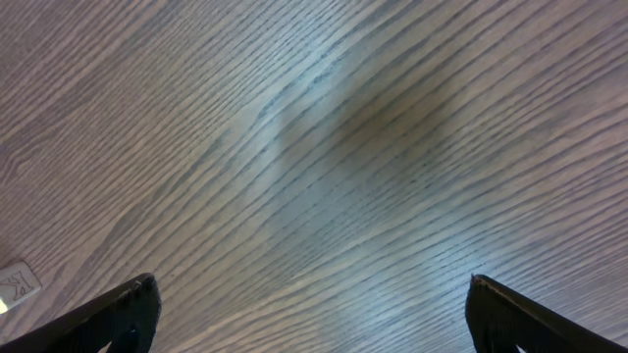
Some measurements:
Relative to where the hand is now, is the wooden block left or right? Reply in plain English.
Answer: Hmm, left.
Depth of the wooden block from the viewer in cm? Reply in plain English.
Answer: Maybe 27.1cm.
